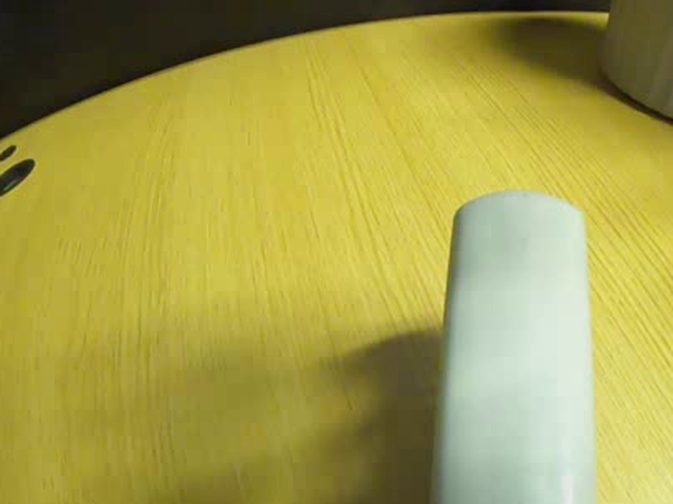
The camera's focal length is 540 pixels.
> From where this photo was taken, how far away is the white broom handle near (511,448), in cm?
around 9.6 cm
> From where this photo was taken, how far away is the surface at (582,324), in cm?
around 11.7 cm
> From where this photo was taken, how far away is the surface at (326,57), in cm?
around 45.1 cm
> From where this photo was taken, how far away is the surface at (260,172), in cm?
around 33.4 cm
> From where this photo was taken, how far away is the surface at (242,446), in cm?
around 20.7 cm
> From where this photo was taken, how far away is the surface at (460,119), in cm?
around 34.8 cm
